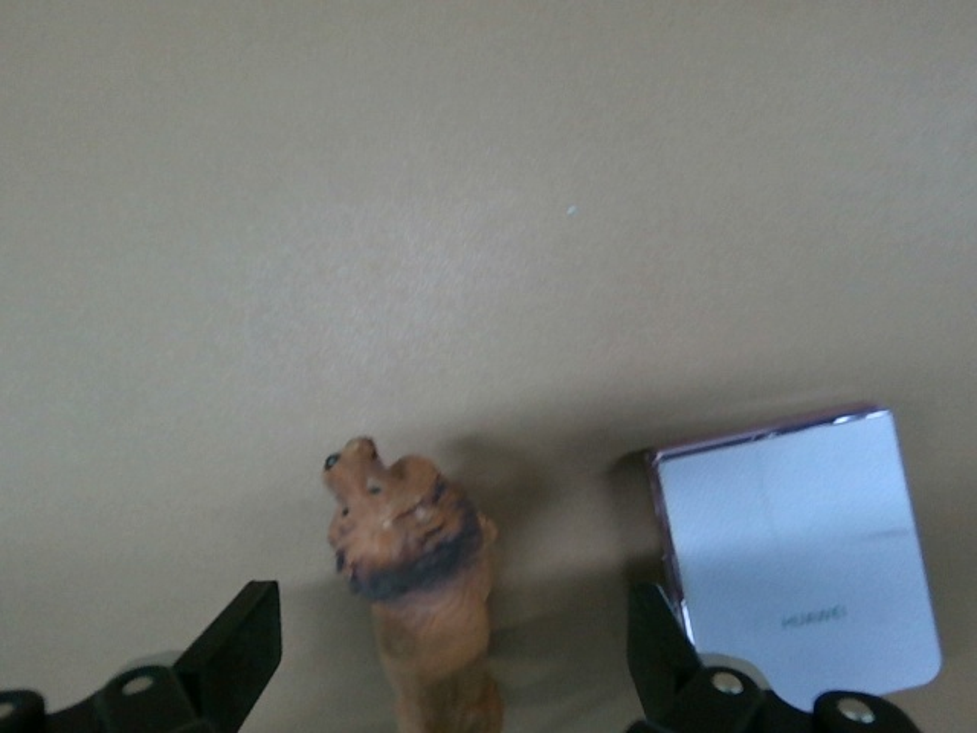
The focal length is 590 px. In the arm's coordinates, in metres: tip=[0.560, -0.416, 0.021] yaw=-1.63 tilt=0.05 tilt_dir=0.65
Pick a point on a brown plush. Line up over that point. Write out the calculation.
Brown plush: pixel (408, 538)
Going straight down, the gripper lands at: (456, 596)
Offset right in the image ≈ -0.008 m
Offset up in the image ≈ 0.026 m
Image right, in the arm's axes = (cos(yaw), sin(yaw)) = (cos(-1.63), sin(-1.63)) = (-0.059, -0.998)
Image up, in the arm's axes = (-sin(yaw), cos(yaw)) = (0.998, -0.059)
Move = offset right × image right + offset up × image up = -0.008 × (-0.059, -0.998) + 0.026 × (0.998, -0.059) = (0.026, 0.006) m
Goal = tip + move = (0.560, -0.416) + (0.026, 0.006) = (0.586, -0.410) m
Length of the move = √(0.026² + 0.006²) = 0.027 m
Lined up to begin with (within 0.02 m)? 0.027 ≥ 0.02, so no
